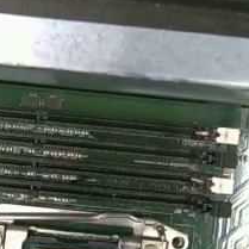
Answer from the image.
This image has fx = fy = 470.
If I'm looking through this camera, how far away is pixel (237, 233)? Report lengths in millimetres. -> 219 mm.
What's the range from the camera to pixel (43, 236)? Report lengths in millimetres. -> 207 mm.
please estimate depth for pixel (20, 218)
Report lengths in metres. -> 0.207 m.
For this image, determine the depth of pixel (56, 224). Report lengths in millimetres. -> 209 mm.
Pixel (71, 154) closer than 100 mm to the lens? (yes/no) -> No.
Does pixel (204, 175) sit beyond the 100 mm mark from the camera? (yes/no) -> Yes.
